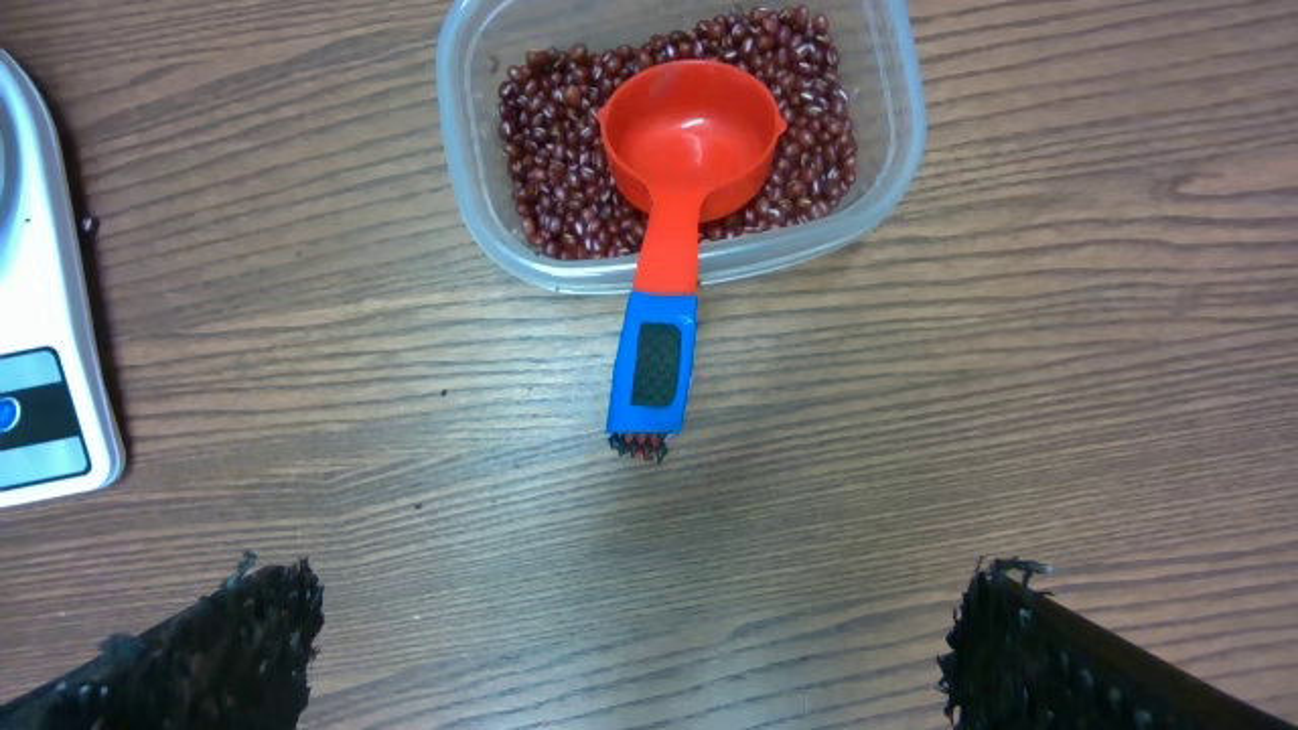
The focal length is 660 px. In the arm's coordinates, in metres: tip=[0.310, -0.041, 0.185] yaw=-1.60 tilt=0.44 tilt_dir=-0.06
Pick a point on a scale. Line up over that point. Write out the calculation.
Scale: pixel (61, 439)
Going straight down, the gripper lands at: (639, 444)
Error right in the picture ≈ -0.245 m
Error up in the picture ≈ 0.003 m
Picture right, in the arm's axes = (cos(yaw), sin(yaw)) = (cos(-1.60), sin(-1.60)) = (-0.029, -1.000)
Picture up, in the arm's axes = (-sin(yaw), cos(yaw)) = (1.000, -0.029)
Move = error right * picture right + error up * picture up = -0.245 * (-0.029, -1.000) + 0.003 * (1.000, -0.029) = (0.010, 0.245) m
New position = tip + move = (0.310, -0.041) + (0.010, 0.245) = (0.320, 0.204) m
Length of the move = sqrt(0.010^2 + 0.245^2) = 0.245 m
Lined up to begin with (within 0.02 m)? 0.245 >= 0.02, so no
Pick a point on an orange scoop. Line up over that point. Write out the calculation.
Orange scoop: pixel (692, 122)
Going straight down, the gripper lands at: (639, 444)
Error right in the picture ≈ 0.021 m
Error up in the picture ≈ 0.133 m
Picture right, in the arm's axes = (cos(yaw), sin(yaw)) = (cos(-1.60), sin(-1.60)) = (-0.029, -1.000)
Picture up, in the arm's axes = (-sin(yaw), cos(yaw)) = (1.000, -0.029)
Move = error right * picture right + error up * picture up = 0.021 * (-0.029, -1.000) + 0.133 * (1.000, -0.029) = (0.132, -0.025) m
New position = tip + move = (0.310, -0.041) + (0.132, -0.025) = (0.442, -0.066) m
Length of the move = sqrt(0.132^2 + (-0.025)^2) = 0.134 m
Lined up to begin with (within 0.02 m)? 0.134 >= 0.02, so no
